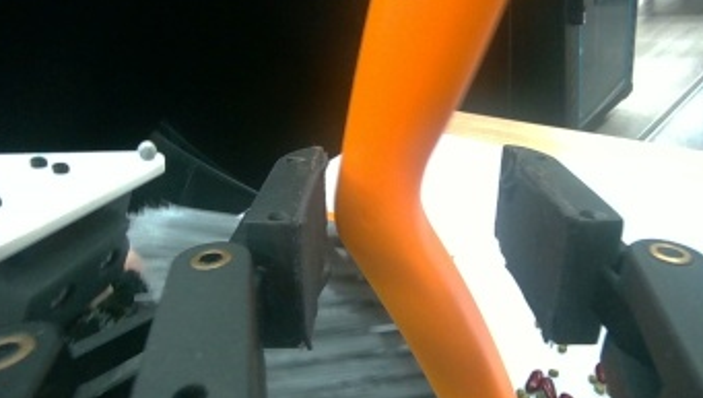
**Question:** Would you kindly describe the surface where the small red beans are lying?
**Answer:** The small red beans are lying on a white surface.

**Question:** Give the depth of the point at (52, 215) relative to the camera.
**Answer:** 12.4cm or so.

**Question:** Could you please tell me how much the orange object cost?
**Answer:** Sorry, the photo can't show its price.

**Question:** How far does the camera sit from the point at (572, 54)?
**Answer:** 144.9cm, roughly.

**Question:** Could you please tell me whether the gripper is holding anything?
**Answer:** The gripper's jaws are open, with a smooth orange curved object between them that doesn't appear to be firmly gripped.

